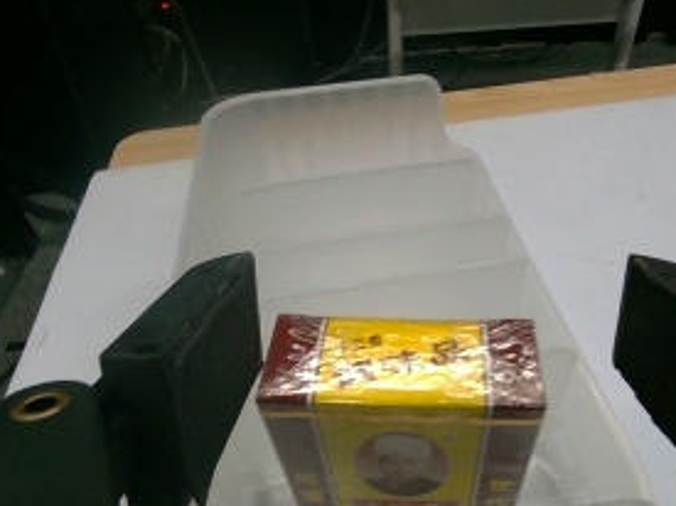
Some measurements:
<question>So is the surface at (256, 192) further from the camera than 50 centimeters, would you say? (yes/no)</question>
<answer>No.</answer>
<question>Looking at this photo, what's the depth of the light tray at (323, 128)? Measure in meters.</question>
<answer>0.298 meters.</answer>
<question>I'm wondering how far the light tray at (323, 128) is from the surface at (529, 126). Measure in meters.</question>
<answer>0.198 meters.</answer>
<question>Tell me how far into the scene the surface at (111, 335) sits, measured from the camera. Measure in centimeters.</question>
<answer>30.0 centimeters.</answer>
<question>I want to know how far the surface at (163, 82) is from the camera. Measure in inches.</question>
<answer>64.1 inches.</answer>
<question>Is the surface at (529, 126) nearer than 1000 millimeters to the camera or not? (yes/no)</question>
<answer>Yes.</answer>
